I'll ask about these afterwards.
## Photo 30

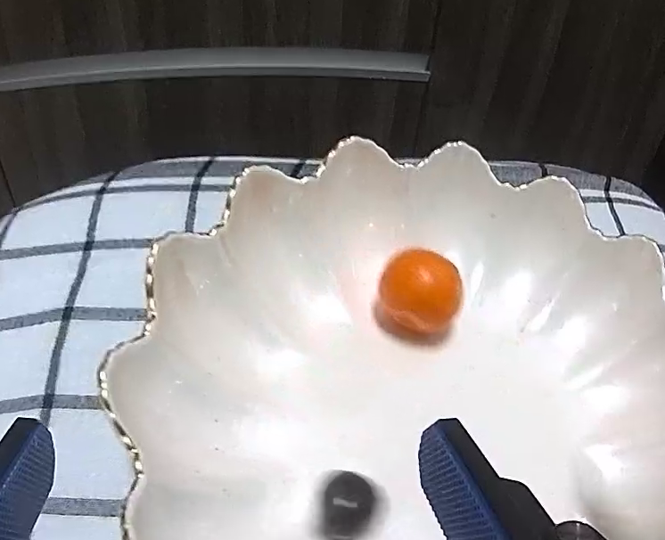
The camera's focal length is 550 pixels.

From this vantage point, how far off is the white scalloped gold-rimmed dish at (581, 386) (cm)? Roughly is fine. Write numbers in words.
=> twenty-seven centimetres
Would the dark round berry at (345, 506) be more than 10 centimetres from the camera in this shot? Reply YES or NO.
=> YES
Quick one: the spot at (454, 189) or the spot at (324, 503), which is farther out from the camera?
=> the spot at (454, 189)
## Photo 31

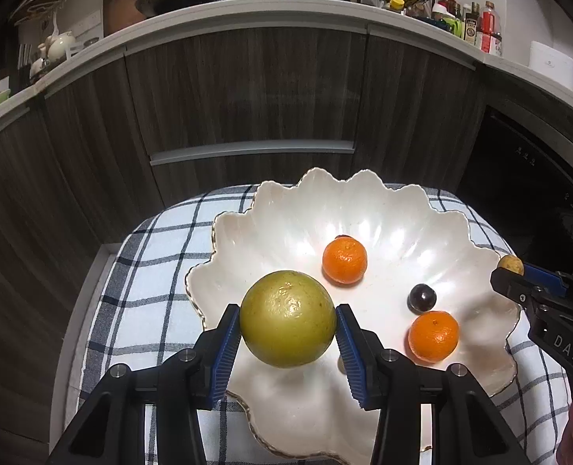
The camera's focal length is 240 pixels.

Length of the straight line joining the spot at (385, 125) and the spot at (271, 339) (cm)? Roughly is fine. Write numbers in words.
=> sixty-six centimetres
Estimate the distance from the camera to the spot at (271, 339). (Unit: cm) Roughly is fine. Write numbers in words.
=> nine centimetres
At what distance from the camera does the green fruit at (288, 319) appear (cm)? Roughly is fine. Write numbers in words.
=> nine centimetres
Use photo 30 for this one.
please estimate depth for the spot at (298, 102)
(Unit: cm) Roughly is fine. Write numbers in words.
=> sixty-seven centimetres
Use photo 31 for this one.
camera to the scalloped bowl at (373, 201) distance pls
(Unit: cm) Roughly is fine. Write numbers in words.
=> twenty-seven centimetres
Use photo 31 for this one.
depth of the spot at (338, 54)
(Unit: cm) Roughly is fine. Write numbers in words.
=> forty-five centimetres
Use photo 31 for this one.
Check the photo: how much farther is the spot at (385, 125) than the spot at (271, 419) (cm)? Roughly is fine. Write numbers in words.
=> forty-seven centimetres
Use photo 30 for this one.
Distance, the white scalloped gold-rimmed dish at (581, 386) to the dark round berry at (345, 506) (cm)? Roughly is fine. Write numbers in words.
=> fifteen centimetres
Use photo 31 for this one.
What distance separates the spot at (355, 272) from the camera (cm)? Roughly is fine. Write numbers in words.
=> twenty-two centimetres
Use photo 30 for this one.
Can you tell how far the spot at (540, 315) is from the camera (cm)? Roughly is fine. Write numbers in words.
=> thirty centimetres
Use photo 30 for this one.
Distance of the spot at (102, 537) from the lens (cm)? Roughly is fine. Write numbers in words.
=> twenty centimetres
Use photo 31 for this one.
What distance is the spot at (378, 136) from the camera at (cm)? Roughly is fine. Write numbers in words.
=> sixty-one centimetres
